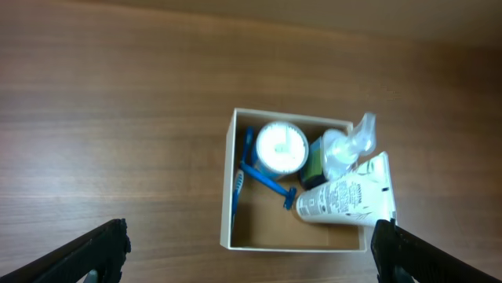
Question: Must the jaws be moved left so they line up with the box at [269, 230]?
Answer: No

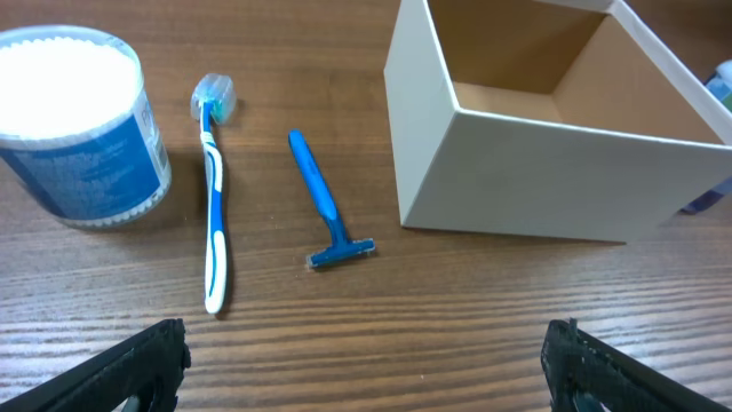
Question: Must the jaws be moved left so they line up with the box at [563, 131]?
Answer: No

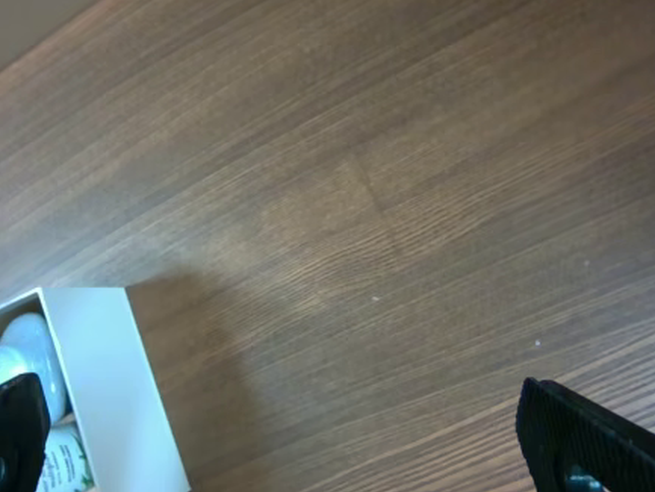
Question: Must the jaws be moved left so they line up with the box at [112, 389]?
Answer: Yes

